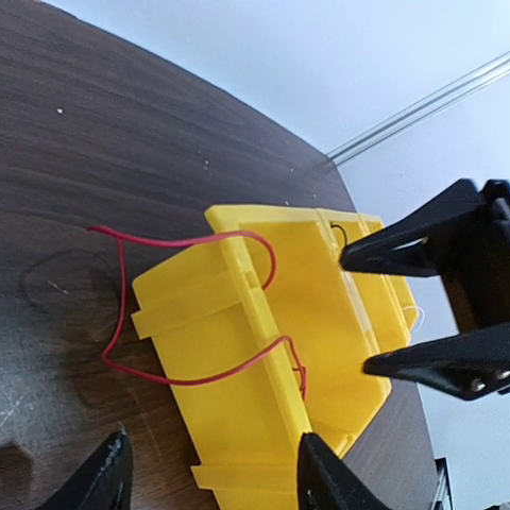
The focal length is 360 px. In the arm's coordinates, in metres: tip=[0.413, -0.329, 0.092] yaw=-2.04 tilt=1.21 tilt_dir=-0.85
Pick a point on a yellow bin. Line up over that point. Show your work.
Yellow bin: at (207, 313)
Going straight down, the gripper lands at: (87, 456)
Gap right in the image: about 0.020 m
Gap up in the image: about 0.062 m
Image right, in the arm's axes = (cos(yaw), sin(yaw)) = (cos(-2.04), sin(-2.04)) = (-0.452, -0.892)
Image up, in the arm's axes = (-sin(yaw), cos(yaw)) = (0.892, -0.452)
Move = gap right * image right + gap up * image up = 0.020 * (-0.452, -0.892) + 0.062 * (0.892, -0.452) = (0.046, -0.046) m
Target = tip + move = (0.413, -0.329) + (0.046, -0.046) = (0.459, -0.375) m
Length of the move = sqrt(0.046^2 + (-0.046)^2) = 0.065 m
Lined up already (within 0.02 m)? 0.065 >= 0.02, so no
